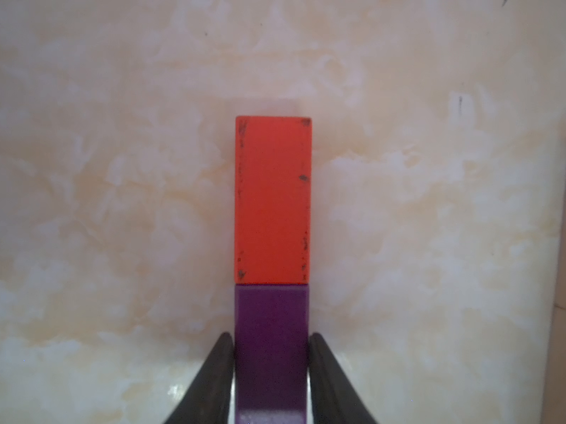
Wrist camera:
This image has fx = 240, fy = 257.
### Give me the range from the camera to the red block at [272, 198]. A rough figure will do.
9 cm

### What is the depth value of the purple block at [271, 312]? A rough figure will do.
9 cm

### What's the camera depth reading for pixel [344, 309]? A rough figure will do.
11 cm

